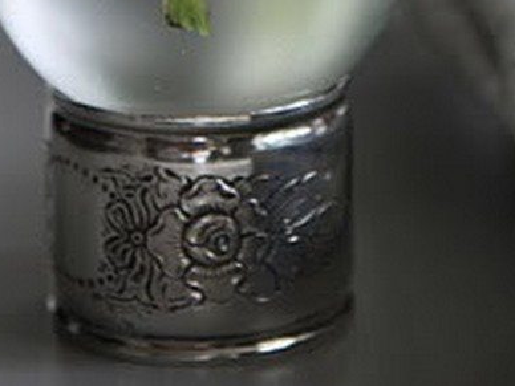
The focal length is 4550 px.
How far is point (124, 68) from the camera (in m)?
0.63
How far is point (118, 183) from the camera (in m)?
0.64
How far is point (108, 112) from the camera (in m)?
0.65
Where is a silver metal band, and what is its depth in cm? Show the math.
Location: (198, 228)
Endpoints: (51, 238), (348, 222)
Span in pixels = √((348 − 51)² + (238 − 222)²) = 297 px
Physical span ≈ 4.2 cm
Distance = focal length × physical span ÷ span in pixels = 4550 × 4.2 ÷ 297 = 64.3 cm
